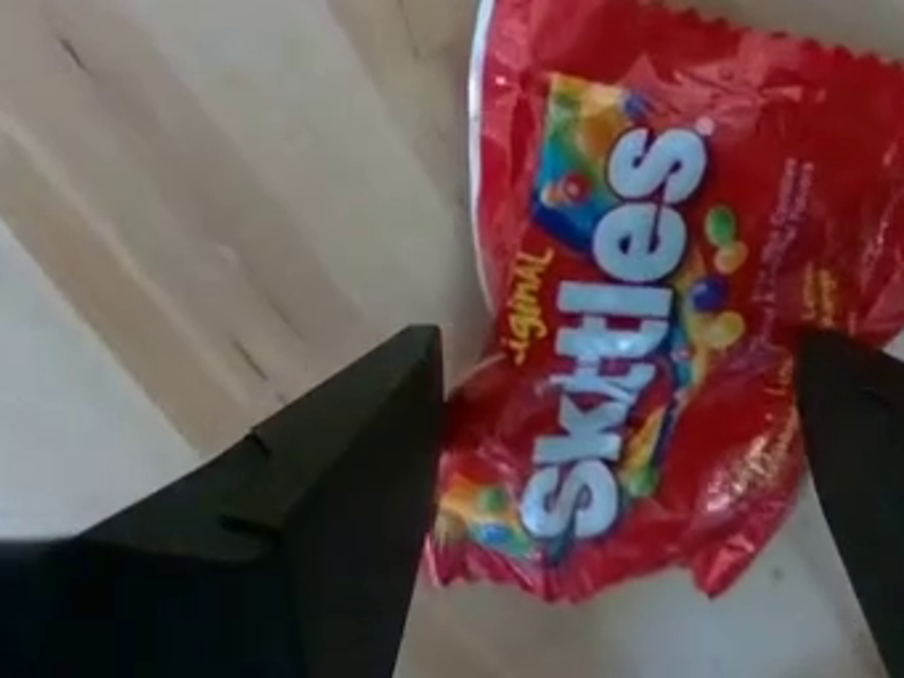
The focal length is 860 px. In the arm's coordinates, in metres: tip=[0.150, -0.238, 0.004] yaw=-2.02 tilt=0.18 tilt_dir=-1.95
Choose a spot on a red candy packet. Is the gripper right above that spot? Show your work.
Red candy packet: at (725, 168)
Where the gripper would land: (625, 365)
Gap right in the picture ≈ 0.012 m
Gap up in the picture ≈ 0.026 m
Picture right, in the arm's axes = (cos(yaw), sin(yaw)) = (cos(-2.02), sin(-2.02)) = (-0.434, -0.901)
Picture up, in the arm's axes = (-sin(yaw), cos(yaw)) = (0.901, -0.434)
Move = gap right × picture right + gap up × picture up = 0.012 × (-0.434, -0.901) + 0.026 × (0.901, -0.434) = (0.018, -0.022) m
Target = tip + move = (0.150, -0.238) + (0.018, -0.022) = (0.168, -0.260) m
Distance to move = √(0.018² + (-0.022)²) = 0.028 m
Lined up (within 0.02 m)? 0.028 ≥ 0.02, so no
